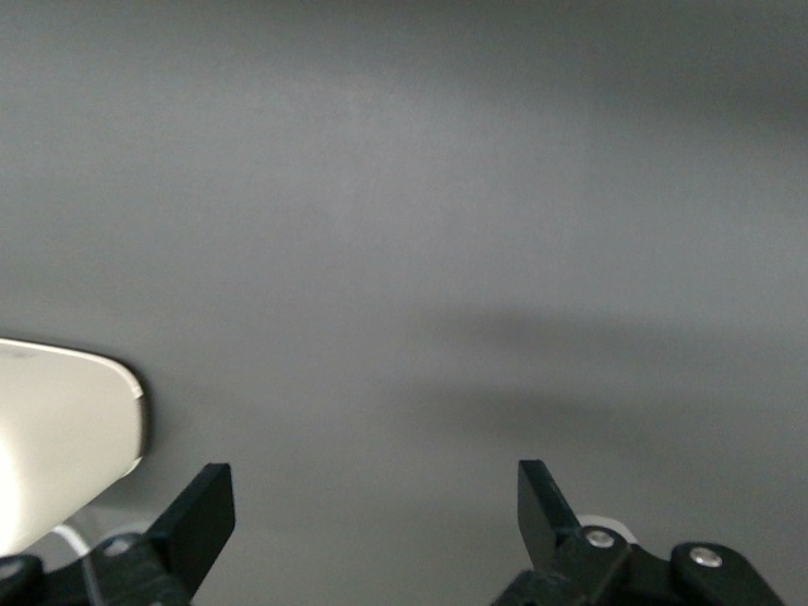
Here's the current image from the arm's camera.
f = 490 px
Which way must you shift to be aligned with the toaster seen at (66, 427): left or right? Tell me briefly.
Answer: left
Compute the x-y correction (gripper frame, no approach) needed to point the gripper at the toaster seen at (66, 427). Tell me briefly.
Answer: It's 27.4 centimeters left and 5.7 centimeters down.
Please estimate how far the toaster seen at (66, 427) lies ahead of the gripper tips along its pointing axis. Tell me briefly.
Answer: 23.4 centimeters along the approach axis.
